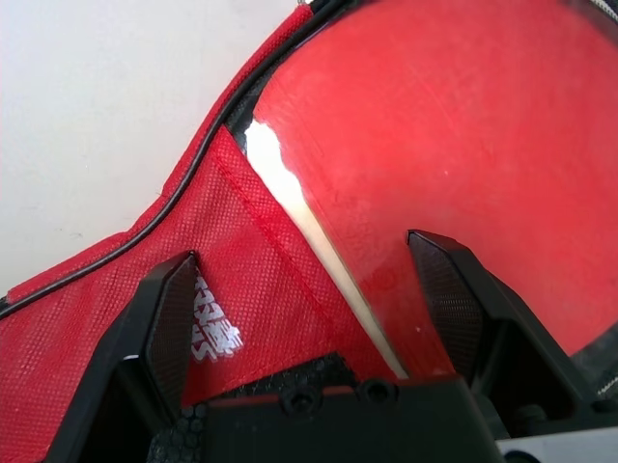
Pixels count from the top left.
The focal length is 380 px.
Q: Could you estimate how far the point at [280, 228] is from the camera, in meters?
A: I'd say 0.143 meters.
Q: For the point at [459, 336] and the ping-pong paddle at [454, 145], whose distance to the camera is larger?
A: I think the ping-pong paddle at [454, 145].
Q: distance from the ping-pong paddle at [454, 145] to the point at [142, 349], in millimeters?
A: My estimate is 132 millimeters.
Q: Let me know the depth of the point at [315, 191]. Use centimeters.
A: 14.7 centimeters from the camera.
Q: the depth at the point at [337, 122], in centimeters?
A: Depth: 15.0 centimeters.
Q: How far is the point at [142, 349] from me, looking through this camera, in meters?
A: Roughly 0.079 meters from the viewpoint.
